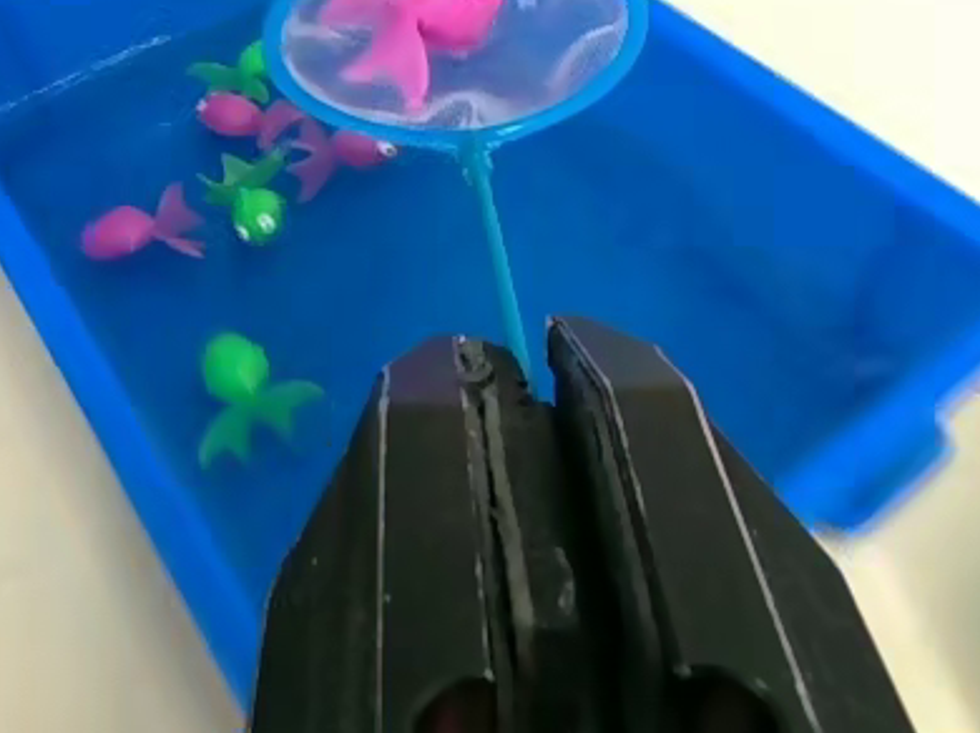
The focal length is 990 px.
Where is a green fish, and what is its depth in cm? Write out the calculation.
Location: (255, 400)
Edge pixels: (199, 464), (268, 365)
Span in the image = √((268 − 199)² + (464 − 365)²) = 121 px
Actual span ≈ 3.0 cm
Depth = focal length × actual span ÷ span in the image = 990 × 3.0 ÷ 121 = 24.5 cm
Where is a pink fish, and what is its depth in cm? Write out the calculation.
Location: (126, 229)
Edge pixels: (88, 223), (199, 220)
Span in the image = √((199 − 88)² + (223 − 220)²) = 111 px
Actual span ≈ 3.3 cm
Depth = focal length × actual span ÷ span in the image = 990 × 3.3 ÷ 111 = 29.4 cm
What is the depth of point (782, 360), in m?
0.255
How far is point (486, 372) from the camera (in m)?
0.081
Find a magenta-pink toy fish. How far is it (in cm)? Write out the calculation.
Location: (448, 3)
Edge pixels: (321, 14), (479, 45)
Span in the image = √((479 − 321)² + (45 − 14)²) = 161 px
Actual span ≈ 3.2 cm
Depth = focal length × actual span ÷ span in the image = 990 × 3.2 ÷ 161 = 19.7 cm
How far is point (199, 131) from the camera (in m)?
0.320
